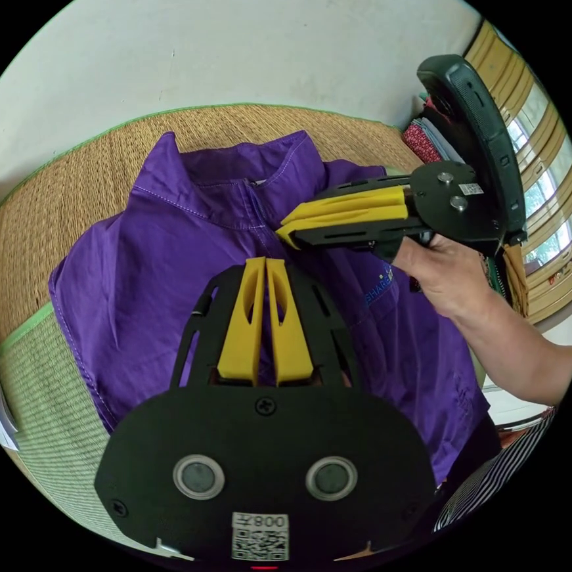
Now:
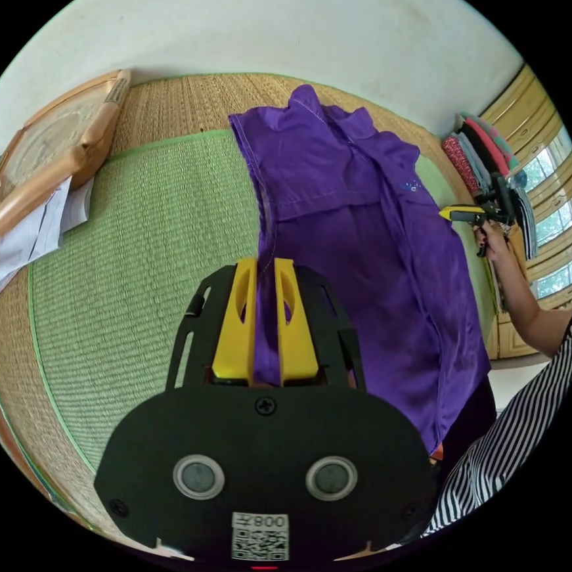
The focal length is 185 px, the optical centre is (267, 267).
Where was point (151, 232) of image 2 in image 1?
out of view
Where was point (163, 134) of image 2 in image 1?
[13, 316]
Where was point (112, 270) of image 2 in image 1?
out of view
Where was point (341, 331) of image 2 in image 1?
on the gripper
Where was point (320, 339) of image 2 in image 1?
on the gripper
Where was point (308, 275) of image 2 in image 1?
on the gripper
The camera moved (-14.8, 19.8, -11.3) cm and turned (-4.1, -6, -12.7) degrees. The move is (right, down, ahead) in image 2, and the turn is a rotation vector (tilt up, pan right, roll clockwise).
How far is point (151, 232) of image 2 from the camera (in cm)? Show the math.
Same point in image 1: out of view, so can't triangulate
Depth by eye ~ 18.7 cm
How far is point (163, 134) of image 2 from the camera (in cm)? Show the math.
Same point in image 1: (13, 316)
Lens distortion: too large to triangulate
Depth by eye ~ 22.6 cm
